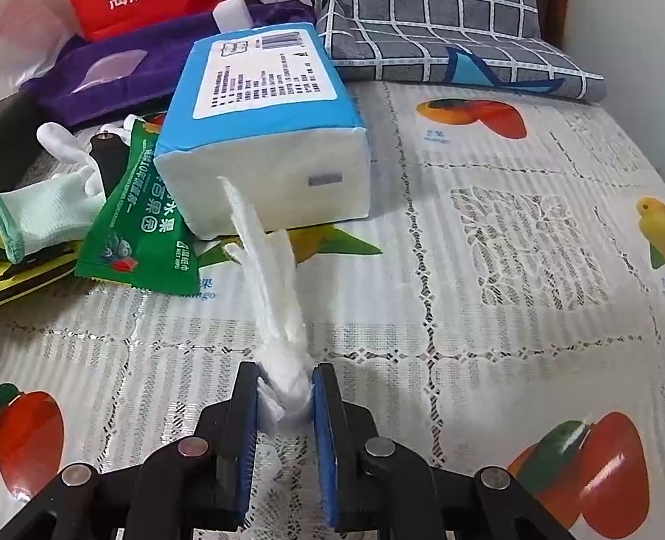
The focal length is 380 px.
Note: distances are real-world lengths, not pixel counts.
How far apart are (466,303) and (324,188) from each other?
3.11 inches

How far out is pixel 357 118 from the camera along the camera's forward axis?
0.146 meters

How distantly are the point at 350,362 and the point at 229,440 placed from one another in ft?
0.233

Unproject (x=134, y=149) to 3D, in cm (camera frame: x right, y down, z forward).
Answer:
(-10.8, -6.8, 18.2)

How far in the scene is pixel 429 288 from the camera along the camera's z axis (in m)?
0.158

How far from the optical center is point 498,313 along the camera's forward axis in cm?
14.9

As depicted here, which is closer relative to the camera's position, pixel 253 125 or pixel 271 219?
pixel 253 125

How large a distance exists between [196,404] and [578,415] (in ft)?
0.488

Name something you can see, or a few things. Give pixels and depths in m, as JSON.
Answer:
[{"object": "green wipes packet", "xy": [143, 228], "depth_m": 0.159}, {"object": "white tissue", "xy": [271, 283], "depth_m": 0.135}, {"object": "blue tissue pack", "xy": [271, 123], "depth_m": 0.142}]

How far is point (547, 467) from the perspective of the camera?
107 millimetres

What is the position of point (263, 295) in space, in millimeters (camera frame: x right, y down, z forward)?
(-24, 9, 133)

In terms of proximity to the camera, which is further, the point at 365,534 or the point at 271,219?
the point at 271,219

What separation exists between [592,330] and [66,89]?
55.3cm

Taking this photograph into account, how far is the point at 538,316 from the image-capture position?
0.146 metres

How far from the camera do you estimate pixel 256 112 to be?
14.7cm

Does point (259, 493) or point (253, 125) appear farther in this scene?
point (253, 125)

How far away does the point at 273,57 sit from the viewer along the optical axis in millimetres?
185

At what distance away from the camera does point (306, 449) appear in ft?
0.389
